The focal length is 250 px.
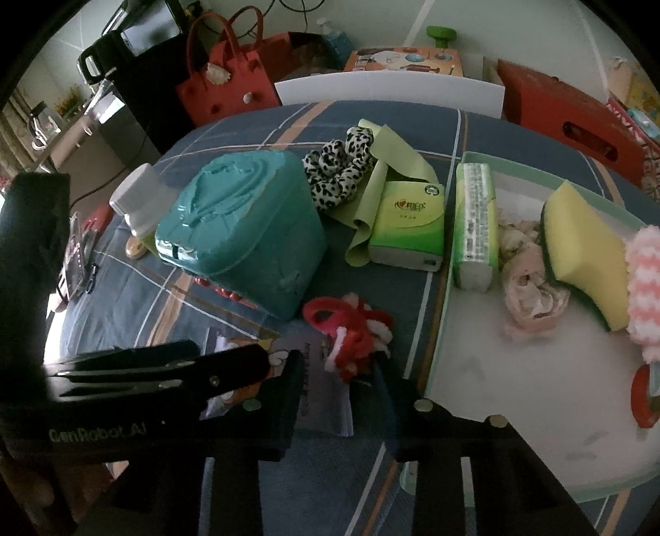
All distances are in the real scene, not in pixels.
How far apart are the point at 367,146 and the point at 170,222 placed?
15.2cm

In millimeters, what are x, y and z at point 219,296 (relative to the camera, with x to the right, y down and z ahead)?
(-94, 4, 195)

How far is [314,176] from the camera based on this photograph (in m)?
0.20

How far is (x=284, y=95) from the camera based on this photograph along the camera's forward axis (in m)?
0.38

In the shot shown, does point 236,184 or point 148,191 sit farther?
point 148,191

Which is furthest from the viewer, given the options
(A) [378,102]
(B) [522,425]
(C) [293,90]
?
(C) [293,90]

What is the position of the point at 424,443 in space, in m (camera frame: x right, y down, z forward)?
(0.027, 0.045, 0.062)

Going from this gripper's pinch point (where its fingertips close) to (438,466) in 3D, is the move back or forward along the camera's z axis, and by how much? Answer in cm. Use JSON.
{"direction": "back", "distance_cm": 7.7}

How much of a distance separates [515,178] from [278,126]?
1.031 ft

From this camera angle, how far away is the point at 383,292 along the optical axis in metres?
0.16

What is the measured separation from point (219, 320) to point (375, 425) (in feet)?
0.45

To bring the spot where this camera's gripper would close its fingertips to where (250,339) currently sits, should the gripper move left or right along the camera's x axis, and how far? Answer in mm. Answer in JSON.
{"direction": "left", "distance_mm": 60}

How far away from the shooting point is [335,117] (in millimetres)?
290

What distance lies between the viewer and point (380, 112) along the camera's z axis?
0.28m

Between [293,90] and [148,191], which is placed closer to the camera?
[148,191]

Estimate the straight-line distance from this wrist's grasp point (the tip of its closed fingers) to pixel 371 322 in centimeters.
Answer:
2.7

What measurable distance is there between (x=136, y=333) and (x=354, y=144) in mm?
275

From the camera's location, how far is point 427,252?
14.6 centimetres

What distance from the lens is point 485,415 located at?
113 mm

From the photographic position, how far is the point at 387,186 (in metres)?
0.17

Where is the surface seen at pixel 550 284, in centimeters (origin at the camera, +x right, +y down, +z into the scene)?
(13.1, -0.4, 11.2)

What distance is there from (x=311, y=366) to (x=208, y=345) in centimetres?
9.5

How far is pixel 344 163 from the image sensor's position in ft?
0.66

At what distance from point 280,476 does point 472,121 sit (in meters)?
0.42

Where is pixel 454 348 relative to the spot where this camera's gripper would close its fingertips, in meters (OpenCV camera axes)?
(0.069, -0.003, 0.005)

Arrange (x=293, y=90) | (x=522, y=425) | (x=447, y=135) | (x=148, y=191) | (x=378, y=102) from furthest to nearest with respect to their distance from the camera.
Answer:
(x=293, y=90), (x=378, y=102), (x=447, y=135), (x=148, y=191), (x=522, y=425)

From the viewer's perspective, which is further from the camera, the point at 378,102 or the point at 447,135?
the point at 378,102
